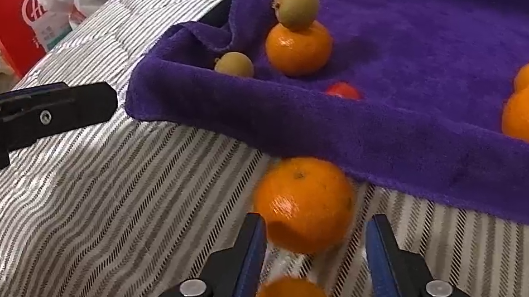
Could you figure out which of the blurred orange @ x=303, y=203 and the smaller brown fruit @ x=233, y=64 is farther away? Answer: My answer is the smaller brown fruit.
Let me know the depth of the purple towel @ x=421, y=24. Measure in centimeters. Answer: Close to 25.6cm.
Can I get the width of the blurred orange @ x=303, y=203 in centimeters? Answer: roughly 4.2cm
